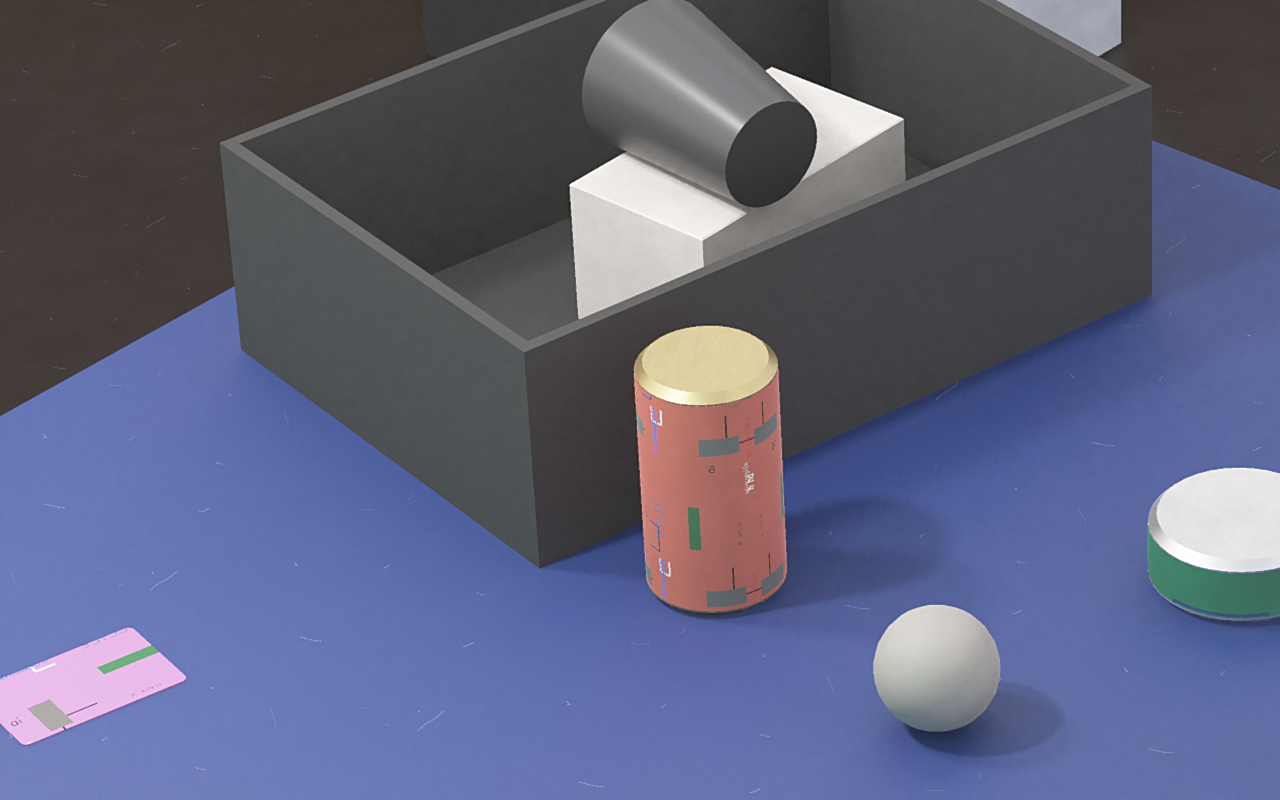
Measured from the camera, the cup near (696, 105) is 2.70 m away.
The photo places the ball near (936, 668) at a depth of 2.44 m.
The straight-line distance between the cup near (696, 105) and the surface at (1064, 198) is 0.19 m.
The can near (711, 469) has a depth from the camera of 2.52 m.
